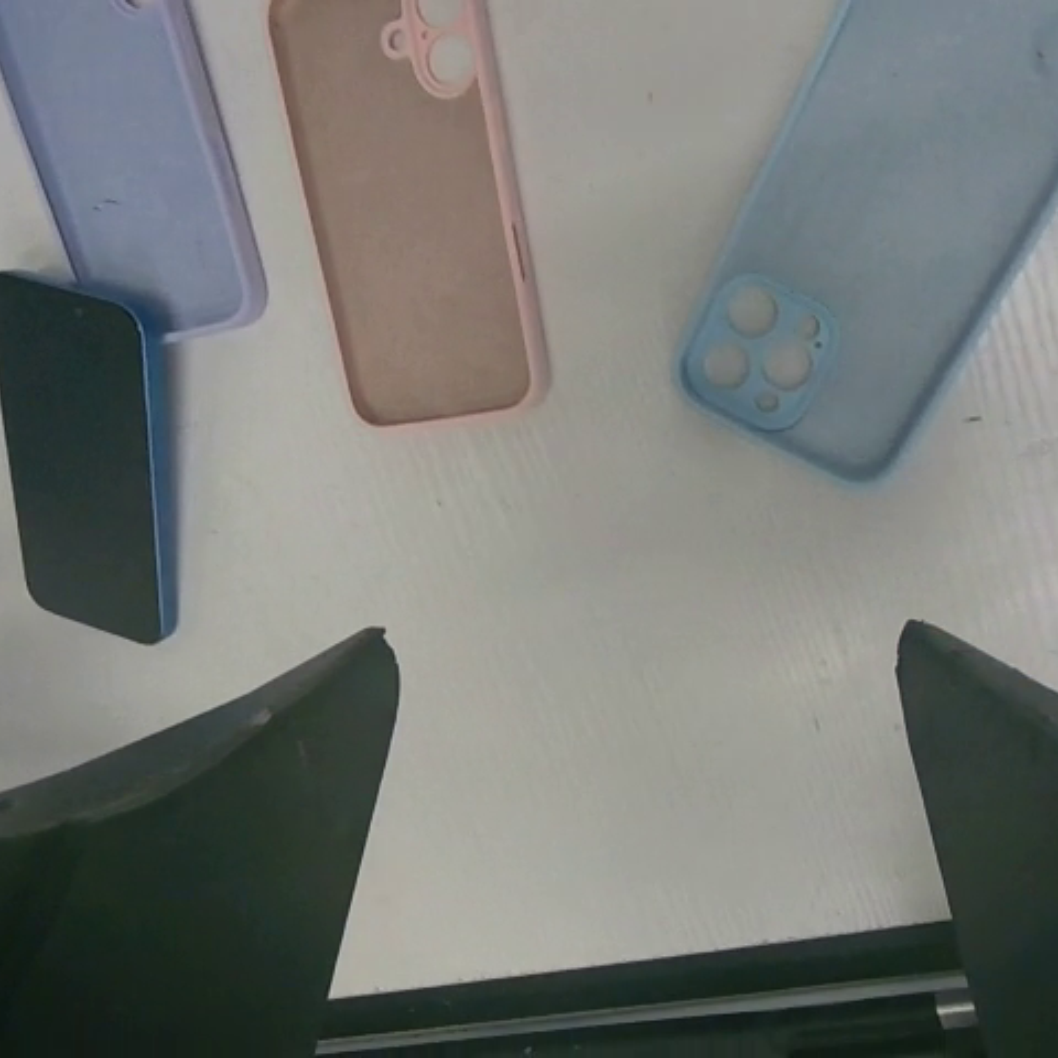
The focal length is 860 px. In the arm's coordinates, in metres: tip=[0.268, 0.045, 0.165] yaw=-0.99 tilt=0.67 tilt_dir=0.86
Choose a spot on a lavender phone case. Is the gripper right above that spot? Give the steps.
Lavender phone case: at (106, 76)
Going straight down, the gripper lands at: (751, 485)
Gap right in the picture ≈ -0.234 m
Gap up in the picture ≈ 0.143 m
Picture right, in the arm's axes = (cos(yaw), sin(yaw)) = (cos(-0.99), sin(-0.99)) = (0.549, -0.836)
Picture up, in the arm's axes = (-sin(yaw), cos(yaw)) = (0.836, 0.549)
Move = gap right * picture right + gap up * picture up = -0.234 * (0.549, -0.836) + 0.143 * (0.836, 0.549) = (-0.009, 0.274) m
Target = tip + move = (0.268, 0.045) + (-0.009, 0.274) = (0.259, 0.319) m
Distance to move = sqrt((-0.009)^2 + 0.274^2) = 0.274 m
Lined up (within 0.02 m)? 0.274 >= 0.02, so no
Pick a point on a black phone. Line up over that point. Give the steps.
Black phone: at (82, 386)
Going straight down, the gripper lands at: (751, 485)
Gap right in the picture ≈ -0.255 m
Gap up in the picture ≈ 0.033 m
Picture right, in the arm's axes = (cos(yaw), sin(yaw)) = (cos(-0.99), sin(-0.99)) = (0.549, -0.836)
Picture up, in the arm's axes = (-sin(yaw), cos(yaw)) = (0.836, 0.549)
Move = gap right * picture right + gap up * picture up = -0.255 * (0.549, -0.836) + 0.033 * (0.836, 0.549) = (-0.112, 0.231) m
Target = tip + move = (0.268, 0.045) + (-0.112, 0.231) = (0.156, 0.276) m
Distance to move = sqrt((-0.112)^2 + 0.231^2) = 0.257 m
Already lined up (within 0.02 m)? 0.257 >= 0.02, so no
